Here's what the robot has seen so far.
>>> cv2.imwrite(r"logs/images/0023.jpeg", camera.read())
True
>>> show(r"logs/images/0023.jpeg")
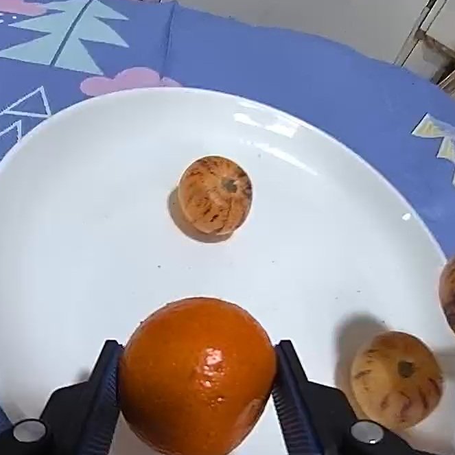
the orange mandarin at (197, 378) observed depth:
95 millimetres
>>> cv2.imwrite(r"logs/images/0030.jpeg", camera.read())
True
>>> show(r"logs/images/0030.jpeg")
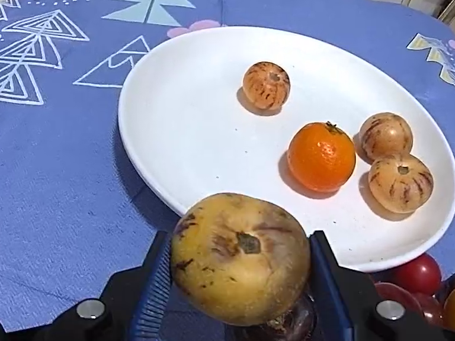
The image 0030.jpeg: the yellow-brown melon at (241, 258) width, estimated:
44 millimetres
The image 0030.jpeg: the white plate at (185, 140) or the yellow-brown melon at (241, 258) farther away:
the white plate
